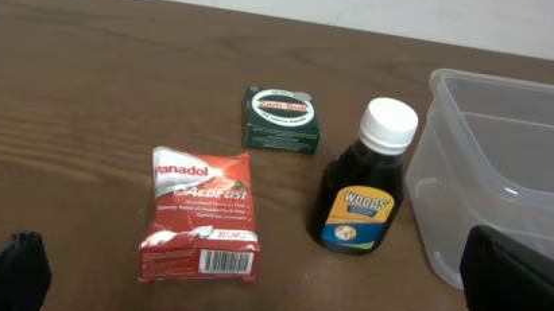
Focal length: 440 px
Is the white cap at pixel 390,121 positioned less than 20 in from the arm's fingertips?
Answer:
yes
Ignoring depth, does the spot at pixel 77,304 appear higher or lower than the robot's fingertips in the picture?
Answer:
lower
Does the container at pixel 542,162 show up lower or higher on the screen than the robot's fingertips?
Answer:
higher
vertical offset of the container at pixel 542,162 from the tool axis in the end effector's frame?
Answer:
down 5.4 in
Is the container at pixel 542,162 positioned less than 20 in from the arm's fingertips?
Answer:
yes
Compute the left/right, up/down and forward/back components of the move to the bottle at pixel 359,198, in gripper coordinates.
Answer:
right 2.7 in, down 4.0 in, forward 5.5 in
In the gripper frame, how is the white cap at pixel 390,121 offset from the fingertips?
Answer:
right 3.1 in, down 1.8 in, forward 5.4 in
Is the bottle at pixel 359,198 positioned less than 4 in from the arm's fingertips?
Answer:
no
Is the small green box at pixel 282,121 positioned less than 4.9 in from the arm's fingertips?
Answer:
no
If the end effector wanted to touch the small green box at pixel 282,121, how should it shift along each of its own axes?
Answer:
right 1.2 in, down 4.3 in, forward 9.9 in
